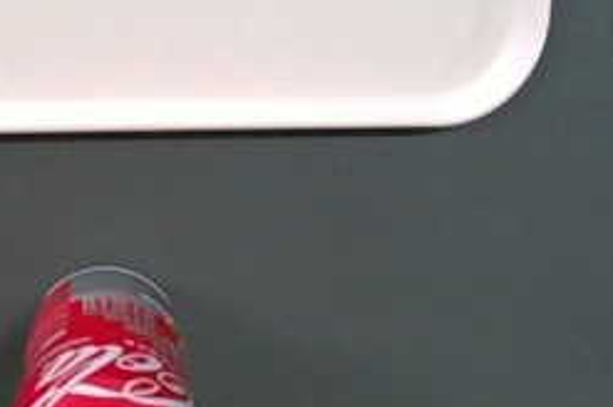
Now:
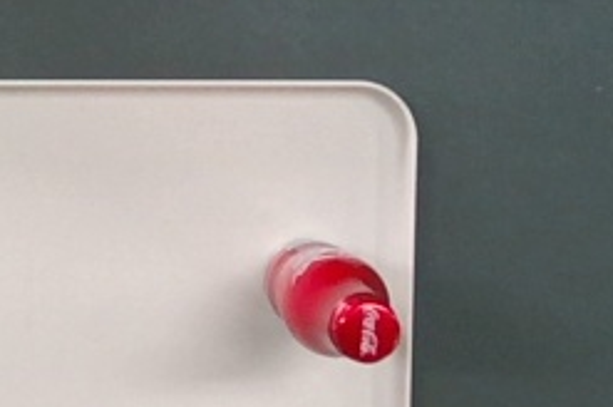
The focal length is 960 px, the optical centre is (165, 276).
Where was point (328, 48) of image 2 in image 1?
out of view
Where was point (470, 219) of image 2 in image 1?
out of view
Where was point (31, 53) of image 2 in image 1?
out of view
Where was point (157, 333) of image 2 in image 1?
out of view
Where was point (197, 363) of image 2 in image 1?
out of view
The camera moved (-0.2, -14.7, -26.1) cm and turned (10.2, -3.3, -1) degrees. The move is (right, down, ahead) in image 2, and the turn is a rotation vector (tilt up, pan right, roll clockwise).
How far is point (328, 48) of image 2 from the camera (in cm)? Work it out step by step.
Match in image 1: out of view, so can't triangulate
Depth by eye ≈ 55.9 cm
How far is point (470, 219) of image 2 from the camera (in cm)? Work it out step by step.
Match in image 1: out of view, so can't triangulate
Depth by eye ≈ 57.1 cm
